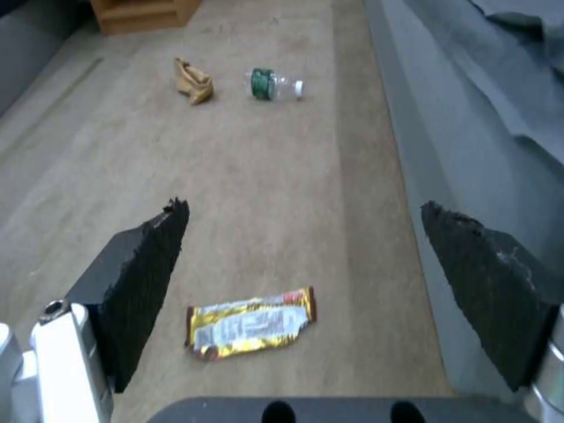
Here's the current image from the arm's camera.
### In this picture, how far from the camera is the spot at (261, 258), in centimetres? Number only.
52.3

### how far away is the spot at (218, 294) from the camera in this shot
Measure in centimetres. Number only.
49.0

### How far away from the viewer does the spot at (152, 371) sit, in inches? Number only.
16.9

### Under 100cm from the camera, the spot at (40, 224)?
Yes

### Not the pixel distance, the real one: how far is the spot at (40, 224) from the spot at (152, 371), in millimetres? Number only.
446

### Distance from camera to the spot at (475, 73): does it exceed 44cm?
No

